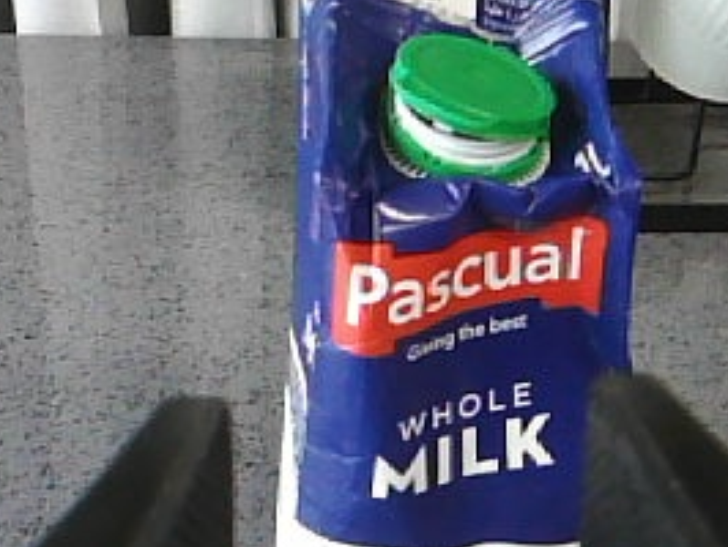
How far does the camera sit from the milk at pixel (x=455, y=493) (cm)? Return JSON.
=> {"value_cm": 24.9}
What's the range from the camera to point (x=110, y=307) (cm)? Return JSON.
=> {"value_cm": 51.0}
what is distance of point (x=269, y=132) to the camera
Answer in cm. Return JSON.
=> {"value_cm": 63.2}
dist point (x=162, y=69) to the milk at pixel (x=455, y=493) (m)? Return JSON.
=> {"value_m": 0.475}
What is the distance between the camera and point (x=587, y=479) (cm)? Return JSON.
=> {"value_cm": 11.6}
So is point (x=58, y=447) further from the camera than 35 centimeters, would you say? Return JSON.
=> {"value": true}
